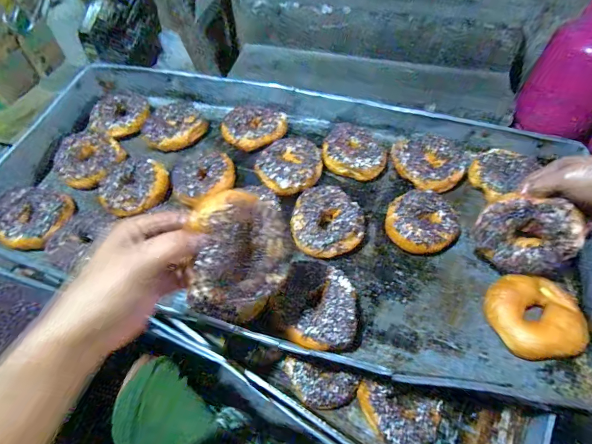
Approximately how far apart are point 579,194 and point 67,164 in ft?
2.21

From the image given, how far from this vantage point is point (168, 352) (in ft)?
2.01

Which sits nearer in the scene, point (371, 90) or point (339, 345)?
point (339, 345)

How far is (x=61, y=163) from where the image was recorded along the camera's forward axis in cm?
54.2

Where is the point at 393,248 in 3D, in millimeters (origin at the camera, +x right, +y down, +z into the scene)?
(132, 35, 468)

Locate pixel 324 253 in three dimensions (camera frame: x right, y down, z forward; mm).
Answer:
(36, 39, 440)

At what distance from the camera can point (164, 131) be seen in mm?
559

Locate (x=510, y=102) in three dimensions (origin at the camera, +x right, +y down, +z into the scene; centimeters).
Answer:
(80.6, -45.0, 129.5)

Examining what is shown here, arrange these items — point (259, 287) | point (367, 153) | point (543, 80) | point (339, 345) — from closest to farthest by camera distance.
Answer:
point (259, 287) → point (339, 345) → point (367, 153) → point (543, 80)

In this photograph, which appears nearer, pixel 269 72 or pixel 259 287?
pixel 259 287

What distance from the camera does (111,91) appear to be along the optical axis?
62.8cm

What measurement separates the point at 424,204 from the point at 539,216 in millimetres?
132

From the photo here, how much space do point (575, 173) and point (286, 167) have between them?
0.33 metres

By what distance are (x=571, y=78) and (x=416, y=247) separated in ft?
4.05

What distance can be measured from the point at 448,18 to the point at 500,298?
1308 millimetres

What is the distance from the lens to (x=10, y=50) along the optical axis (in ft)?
5.16

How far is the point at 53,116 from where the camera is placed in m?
0.57

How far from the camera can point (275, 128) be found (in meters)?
0.55

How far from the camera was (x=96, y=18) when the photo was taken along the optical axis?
1.42m

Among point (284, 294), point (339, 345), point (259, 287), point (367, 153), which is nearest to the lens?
point (259, 287)

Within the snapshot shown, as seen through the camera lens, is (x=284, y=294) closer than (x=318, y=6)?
Yes

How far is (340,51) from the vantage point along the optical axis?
1438 mm

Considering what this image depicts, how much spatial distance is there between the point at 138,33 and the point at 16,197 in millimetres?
1368
